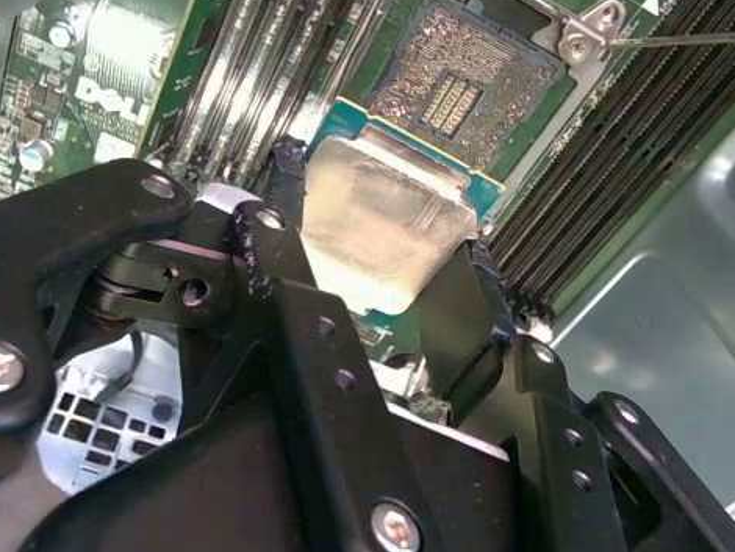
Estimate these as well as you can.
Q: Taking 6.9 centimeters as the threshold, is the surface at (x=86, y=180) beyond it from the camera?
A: yes
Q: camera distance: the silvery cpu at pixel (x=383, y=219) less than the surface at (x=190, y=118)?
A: yes
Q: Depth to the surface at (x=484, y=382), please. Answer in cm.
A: approx. 12.2 centimeters
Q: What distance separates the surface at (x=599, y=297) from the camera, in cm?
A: approx. 24.9 centimeters
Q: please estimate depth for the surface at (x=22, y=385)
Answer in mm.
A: approx. 59 millimeters
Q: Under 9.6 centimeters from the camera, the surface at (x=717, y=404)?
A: no
